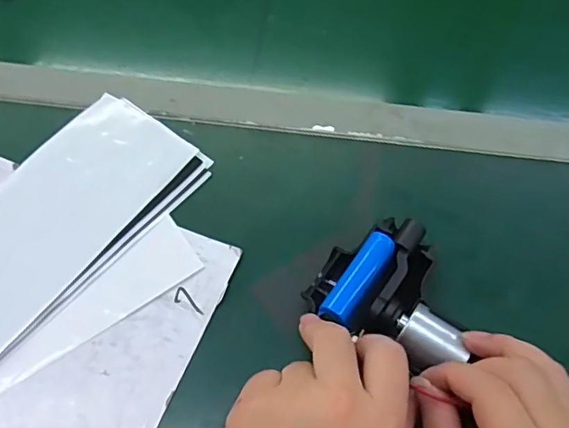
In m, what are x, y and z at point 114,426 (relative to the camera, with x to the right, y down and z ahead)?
(-0.107, 0.134, 0.346)

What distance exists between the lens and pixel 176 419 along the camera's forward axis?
0.349 m

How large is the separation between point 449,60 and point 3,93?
759 mm

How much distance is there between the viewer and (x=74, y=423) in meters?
0.346

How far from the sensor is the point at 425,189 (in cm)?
44.2

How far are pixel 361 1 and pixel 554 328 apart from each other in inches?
28.40

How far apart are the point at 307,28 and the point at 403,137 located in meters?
0.585

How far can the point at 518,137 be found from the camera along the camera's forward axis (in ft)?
1.515

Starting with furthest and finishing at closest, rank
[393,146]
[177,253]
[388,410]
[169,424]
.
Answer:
[393,146], [177,253], [169,424], [388,410]

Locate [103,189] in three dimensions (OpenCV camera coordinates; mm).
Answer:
(-139, -19, 421)

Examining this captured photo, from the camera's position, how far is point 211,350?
0.368m

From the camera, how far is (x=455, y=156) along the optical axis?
0.455 m

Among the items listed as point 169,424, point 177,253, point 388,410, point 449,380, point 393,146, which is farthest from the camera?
point 393,146

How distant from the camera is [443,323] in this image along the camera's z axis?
33.8 cm

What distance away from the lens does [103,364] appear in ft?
1.195

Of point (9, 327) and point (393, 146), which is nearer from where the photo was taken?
point (9, 327)

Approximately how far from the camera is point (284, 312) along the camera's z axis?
38.2cm

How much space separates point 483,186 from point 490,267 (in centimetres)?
7.0

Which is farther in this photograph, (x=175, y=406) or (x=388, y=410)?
(x=175, y=406)

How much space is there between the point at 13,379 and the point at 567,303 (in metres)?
0.379

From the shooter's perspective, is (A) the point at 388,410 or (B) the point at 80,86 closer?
(A) the point at 388,410

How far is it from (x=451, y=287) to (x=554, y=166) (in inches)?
5.58

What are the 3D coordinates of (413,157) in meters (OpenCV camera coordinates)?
(0.106, -0.047, 0.452)
